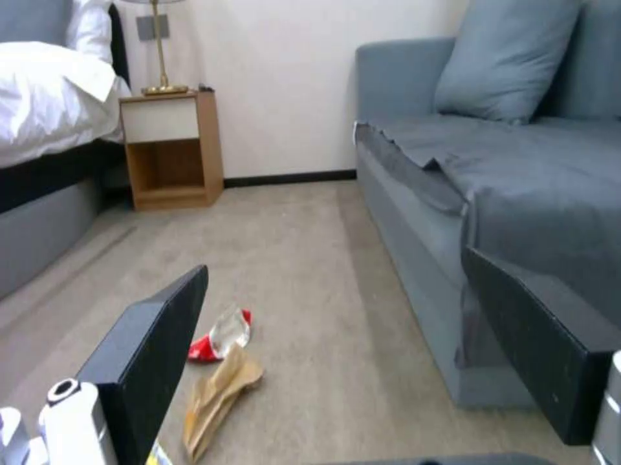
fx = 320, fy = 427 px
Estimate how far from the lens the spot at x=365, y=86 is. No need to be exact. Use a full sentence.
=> By my estimate, the spot at x=365, y=86 is 173 cm from the camera.
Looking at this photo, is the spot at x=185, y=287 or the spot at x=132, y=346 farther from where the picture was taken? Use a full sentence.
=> Between the spot at x=185, y=287 and the spot at x=132, y=346, the object deeper in the scene is the spot at x=185, y=287.
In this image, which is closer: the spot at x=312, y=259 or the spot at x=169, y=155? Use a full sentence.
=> Out of the spot at x=312, y=259 and the spot at x=169, y=155, closest to the camera is the spot at x=312, y=259.
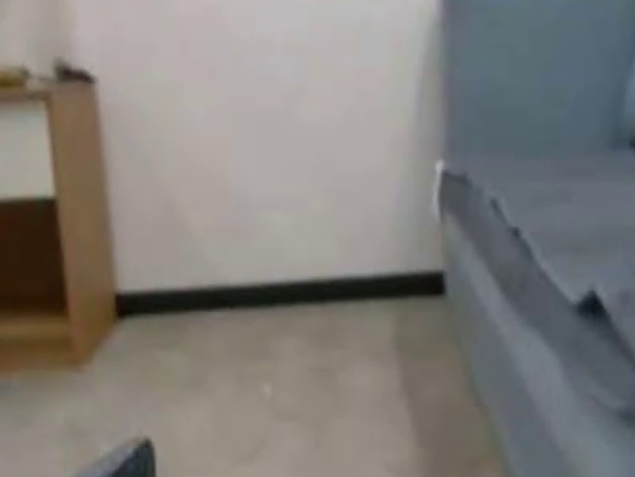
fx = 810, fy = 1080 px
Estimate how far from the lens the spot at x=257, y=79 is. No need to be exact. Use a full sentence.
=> By my estimate, the spot at x=257, y=79 is 203 cm from the camera.
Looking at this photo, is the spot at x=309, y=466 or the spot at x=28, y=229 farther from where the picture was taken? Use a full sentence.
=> Between the spot at x=309, y=466 and the spot at x=28, y=229, the object deeper in the scene is the spot at x=28, y=229.
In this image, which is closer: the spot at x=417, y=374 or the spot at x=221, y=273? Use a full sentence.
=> Out of the spot at x=417, y=374 and the spot at x=221, y=273, closest to the camera is the spot at x=417, y=374.
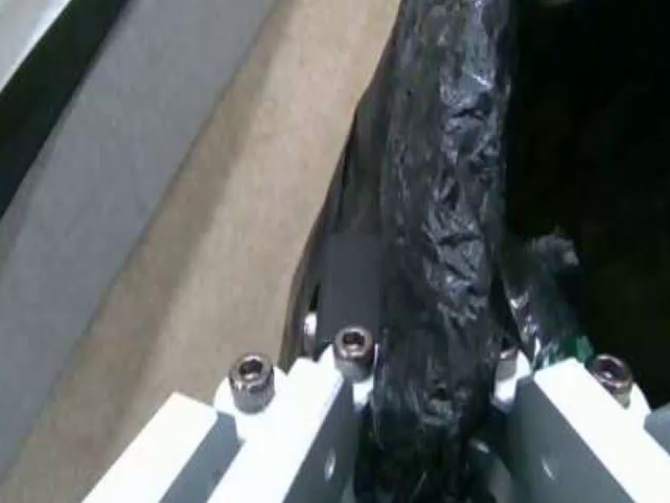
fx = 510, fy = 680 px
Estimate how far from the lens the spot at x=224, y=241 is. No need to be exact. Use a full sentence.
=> By my estimate, the spot at x=224, y=241 is 59 cm from the camera.
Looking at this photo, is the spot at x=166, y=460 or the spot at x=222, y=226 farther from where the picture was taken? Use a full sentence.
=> Between the spot at x=166, y=460 and the spot at x=222, y=226, the object deeper in the scene is the spot at x=222, y=226.
